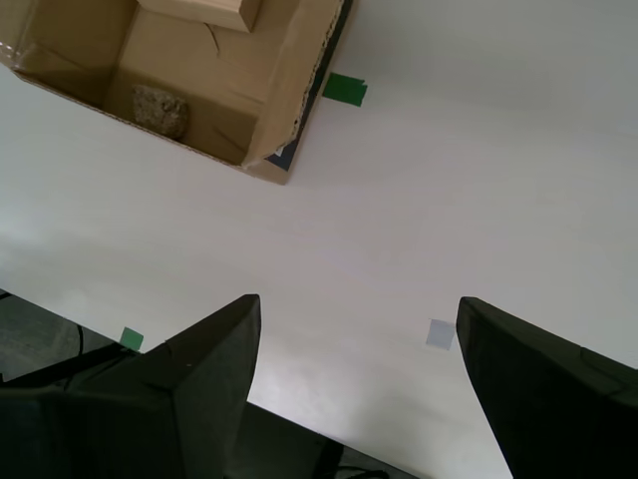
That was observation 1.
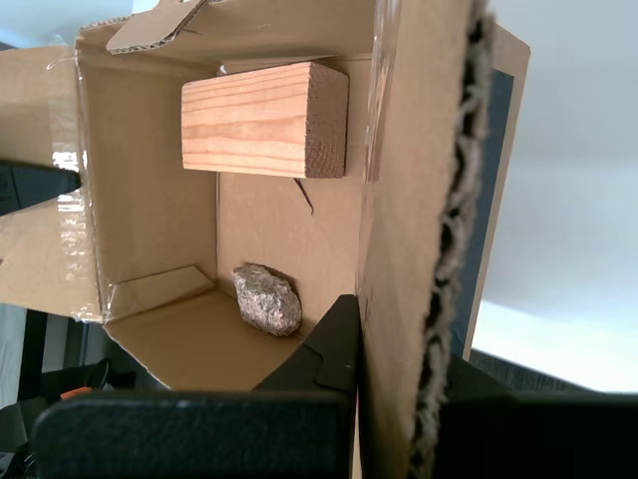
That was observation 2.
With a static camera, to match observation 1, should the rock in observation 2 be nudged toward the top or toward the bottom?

Toward the top.

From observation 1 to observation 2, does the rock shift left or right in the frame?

Right.

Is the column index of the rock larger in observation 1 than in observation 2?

No.

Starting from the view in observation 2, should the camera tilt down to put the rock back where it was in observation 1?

Yes.

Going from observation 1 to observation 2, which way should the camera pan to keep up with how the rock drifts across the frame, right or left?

Right.

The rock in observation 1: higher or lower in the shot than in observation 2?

Higher.

